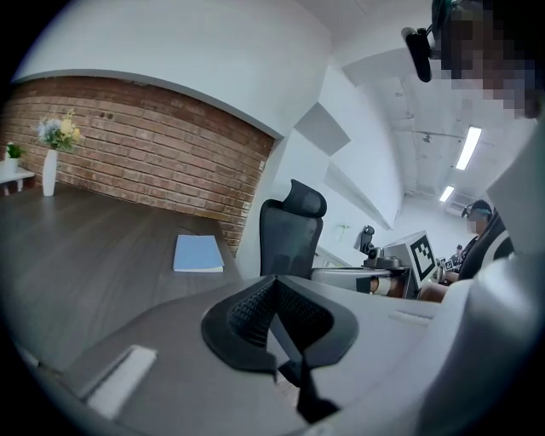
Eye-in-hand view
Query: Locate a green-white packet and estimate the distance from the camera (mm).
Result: not in view
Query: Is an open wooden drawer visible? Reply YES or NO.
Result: NO
